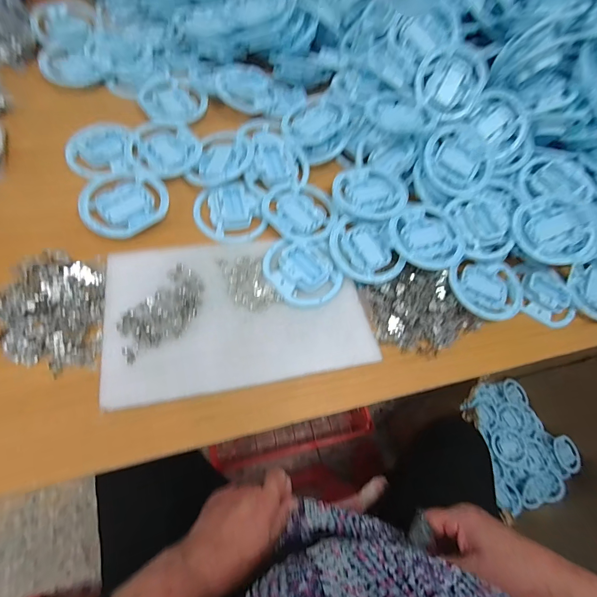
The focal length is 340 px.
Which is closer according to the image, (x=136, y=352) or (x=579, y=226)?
(x=136, y=352)

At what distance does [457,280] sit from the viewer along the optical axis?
46.9 centimetres

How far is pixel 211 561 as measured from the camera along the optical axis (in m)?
0.310

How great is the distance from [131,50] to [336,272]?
1.666ft

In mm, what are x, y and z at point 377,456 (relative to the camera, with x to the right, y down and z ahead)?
(243, 487, 1038)

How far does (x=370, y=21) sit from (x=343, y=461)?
43.34 inches

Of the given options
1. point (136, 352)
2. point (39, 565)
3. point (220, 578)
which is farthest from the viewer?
point (39, 565)

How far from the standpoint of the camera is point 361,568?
285 mm

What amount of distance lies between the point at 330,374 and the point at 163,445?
0.192 m

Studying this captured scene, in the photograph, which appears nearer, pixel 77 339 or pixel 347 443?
pixel 77 339

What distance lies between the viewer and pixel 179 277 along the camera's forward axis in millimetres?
414

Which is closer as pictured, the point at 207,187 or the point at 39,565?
the point at 207,187

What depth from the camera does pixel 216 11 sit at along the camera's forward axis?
0.613 m

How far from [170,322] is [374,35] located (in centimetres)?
61.1

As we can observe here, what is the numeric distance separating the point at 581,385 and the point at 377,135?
101.7cm

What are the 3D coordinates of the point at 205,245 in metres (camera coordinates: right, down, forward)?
(-0.123, -0.070, 0.448)

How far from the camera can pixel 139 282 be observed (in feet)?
1.323

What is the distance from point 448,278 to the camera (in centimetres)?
46.9

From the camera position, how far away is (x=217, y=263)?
0.432 m

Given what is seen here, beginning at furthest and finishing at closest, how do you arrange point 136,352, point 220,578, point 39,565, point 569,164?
point 39,565
point 569,164
point 136,352
point 220,578

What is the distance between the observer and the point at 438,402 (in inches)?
34.38

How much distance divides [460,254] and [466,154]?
0.573 ft

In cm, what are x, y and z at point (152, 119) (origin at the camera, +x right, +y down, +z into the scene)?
(-23.1, -28.3, 53.2)
